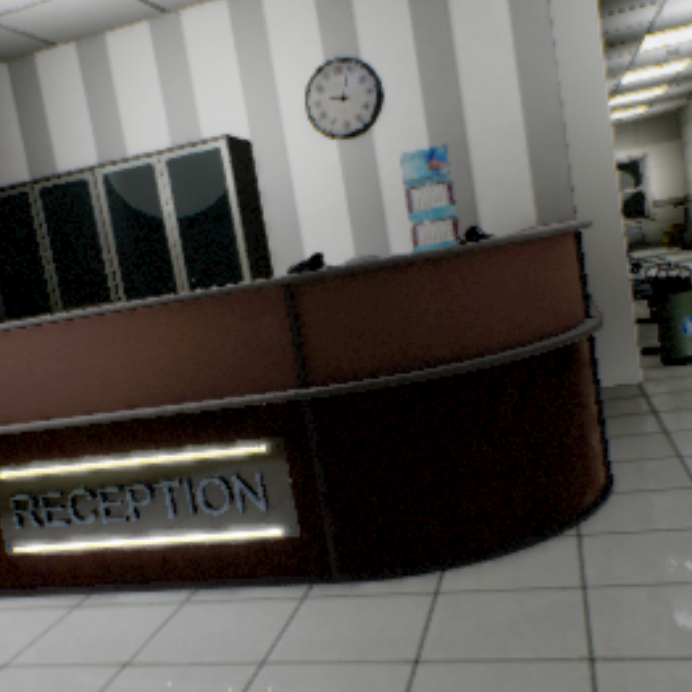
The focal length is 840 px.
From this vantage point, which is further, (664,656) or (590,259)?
(590,259)

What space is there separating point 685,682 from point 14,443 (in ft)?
8.66

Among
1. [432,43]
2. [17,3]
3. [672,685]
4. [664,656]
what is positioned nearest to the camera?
[672,685]

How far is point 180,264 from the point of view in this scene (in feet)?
20.4

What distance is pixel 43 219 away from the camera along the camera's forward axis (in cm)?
641

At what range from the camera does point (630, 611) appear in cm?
270

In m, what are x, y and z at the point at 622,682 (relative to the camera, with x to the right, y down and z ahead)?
(0.73, 0.91, 2.30)

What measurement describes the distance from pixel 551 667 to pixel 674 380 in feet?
13.3

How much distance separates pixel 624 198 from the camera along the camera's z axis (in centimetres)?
2320

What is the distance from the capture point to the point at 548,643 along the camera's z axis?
8.41 ft

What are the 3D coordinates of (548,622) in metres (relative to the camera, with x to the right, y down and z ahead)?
(0.63, 0.88, 2.70)

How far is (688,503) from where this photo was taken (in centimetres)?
358

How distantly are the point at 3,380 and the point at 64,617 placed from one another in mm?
1013

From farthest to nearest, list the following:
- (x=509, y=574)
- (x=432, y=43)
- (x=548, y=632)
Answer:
(x=432, y=43)
(x=509, y=574)
(x=548, y=632)

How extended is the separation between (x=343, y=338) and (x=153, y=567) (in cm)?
126

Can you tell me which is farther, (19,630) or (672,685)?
(19,630)

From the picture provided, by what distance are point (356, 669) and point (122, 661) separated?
0.85m

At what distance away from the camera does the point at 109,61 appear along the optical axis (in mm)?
6706

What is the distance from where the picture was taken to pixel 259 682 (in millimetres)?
2546

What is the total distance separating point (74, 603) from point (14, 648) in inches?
15.5

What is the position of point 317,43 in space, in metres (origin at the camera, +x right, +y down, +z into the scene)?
(-0.24, -2.23, 6.33)

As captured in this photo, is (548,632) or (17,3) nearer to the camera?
(548,632)

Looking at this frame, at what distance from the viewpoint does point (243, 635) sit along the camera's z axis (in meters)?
2.90
